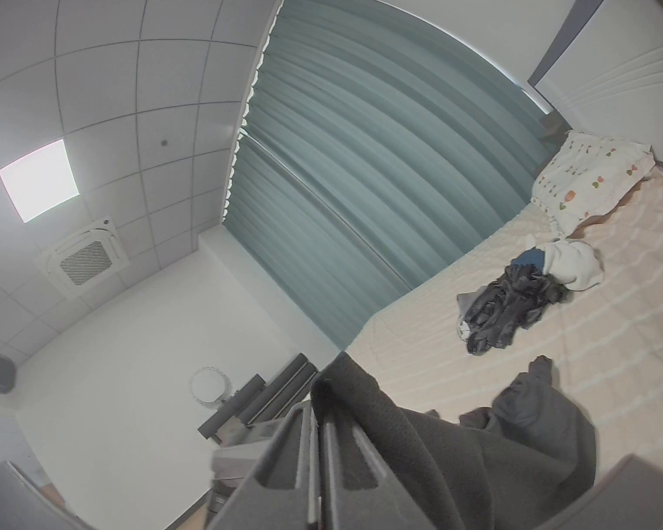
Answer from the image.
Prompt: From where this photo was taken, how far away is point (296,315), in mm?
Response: around 3140 mm

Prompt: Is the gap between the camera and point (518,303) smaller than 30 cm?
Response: no

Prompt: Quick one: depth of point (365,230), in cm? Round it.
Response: around 210 cm

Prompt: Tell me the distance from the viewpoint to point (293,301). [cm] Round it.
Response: around 324 cm

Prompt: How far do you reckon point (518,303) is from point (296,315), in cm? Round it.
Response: around 288 cm

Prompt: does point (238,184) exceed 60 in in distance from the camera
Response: yes

